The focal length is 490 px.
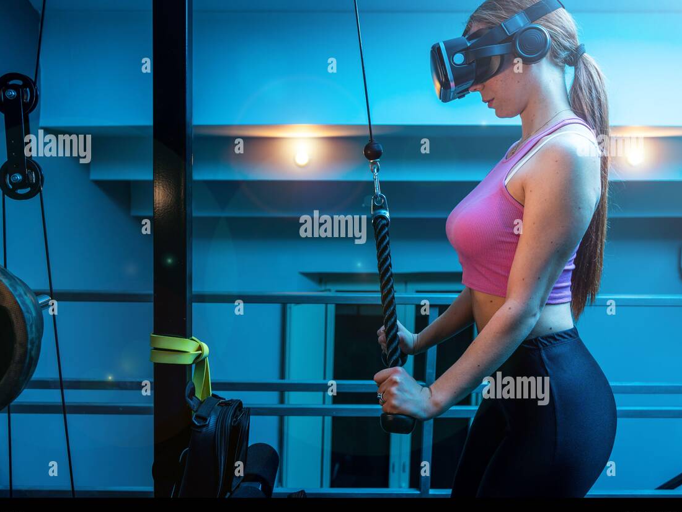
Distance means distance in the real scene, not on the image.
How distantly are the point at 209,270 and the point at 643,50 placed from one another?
2807 mm

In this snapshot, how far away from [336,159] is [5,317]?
6.98 feet

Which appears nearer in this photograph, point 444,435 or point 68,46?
point 68,46

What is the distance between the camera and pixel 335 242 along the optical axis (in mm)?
3469

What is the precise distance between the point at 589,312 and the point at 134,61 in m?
3.31

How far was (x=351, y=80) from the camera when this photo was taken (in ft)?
7.36

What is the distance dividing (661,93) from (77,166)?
9.94ft

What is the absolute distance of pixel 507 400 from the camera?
81cm

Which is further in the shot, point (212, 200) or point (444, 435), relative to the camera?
point (444, 435)

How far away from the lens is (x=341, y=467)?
4.70 metres

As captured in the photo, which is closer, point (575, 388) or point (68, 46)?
point (575, 388)

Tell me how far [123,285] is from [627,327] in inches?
141

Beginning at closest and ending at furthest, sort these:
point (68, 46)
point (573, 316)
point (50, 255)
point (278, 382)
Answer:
point (573, 316), point (278, 382), point (68, 46), point (50, 255)

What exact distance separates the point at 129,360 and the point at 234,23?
2.23 meters

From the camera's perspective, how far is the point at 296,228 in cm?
346

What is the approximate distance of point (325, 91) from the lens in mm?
2260

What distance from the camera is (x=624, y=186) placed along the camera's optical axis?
9.80 feet

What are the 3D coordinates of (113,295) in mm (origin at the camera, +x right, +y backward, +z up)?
(-798, -1706, -139)

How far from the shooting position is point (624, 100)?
7.50 feet

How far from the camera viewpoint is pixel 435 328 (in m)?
1.01

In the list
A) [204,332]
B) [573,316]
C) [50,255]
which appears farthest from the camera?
[204,332]

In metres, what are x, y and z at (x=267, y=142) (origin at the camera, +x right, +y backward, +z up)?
(-0.40, -2.66, 0.62)

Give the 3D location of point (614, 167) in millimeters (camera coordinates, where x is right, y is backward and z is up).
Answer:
(1433, -2605, 462)
